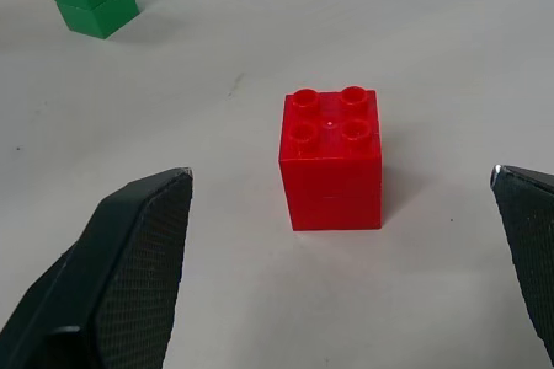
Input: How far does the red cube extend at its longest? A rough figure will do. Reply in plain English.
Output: I'd say 44 mm.
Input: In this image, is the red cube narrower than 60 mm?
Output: Yes
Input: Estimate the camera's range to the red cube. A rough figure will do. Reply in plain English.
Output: It's roughly 140 mm from the lens.
